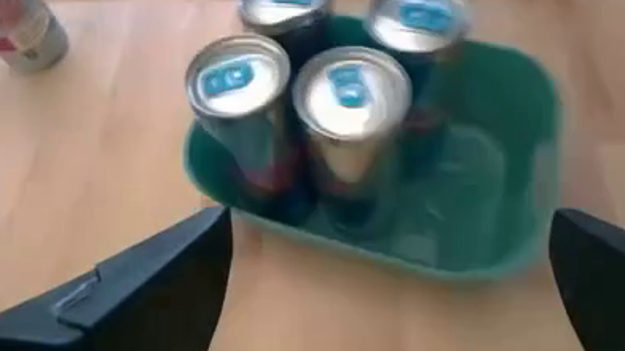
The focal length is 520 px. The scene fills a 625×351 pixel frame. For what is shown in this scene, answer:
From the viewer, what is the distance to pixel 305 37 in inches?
10.75

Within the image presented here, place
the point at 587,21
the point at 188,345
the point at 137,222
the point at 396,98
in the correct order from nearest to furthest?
the point at 188,345 → the point at 396,98 → the point at 137,222 → the point at 587,21

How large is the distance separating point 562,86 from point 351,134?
235mm

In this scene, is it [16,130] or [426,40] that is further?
[16,130]

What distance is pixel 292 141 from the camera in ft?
0.905

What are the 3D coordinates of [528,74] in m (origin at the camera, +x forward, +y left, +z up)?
(0.302, -0.130, 0.061)

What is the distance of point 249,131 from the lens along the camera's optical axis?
25.0cm

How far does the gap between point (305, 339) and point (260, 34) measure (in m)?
0.184

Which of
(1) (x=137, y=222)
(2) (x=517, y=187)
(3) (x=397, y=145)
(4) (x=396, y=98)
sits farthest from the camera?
(1) (x=137, y=222)

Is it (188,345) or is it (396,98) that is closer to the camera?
(188,345)

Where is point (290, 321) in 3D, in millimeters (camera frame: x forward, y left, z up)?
(329, 13, -91)

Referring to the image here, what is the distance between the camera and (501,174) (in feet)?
1.164

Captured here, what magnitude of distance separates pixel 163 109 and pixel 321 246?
7.21 inches

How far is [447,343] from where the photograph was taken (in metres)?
0.313

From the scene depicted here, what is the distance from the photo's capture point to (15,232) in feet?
1.243

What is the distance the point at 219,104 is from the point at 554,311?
0.767 feet

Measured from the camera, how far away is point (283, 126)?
26.1 centimetres

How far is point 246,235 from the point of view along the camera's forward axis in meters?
0.358

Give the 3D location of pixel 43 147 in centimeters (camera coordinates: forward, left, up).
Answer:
(41.0, 21.1, 2.2)

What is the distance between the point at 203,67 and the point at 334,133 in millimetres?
75

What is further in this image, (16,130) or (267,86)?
(16,130)

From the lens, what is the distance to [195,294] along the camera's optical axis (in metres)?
0.090
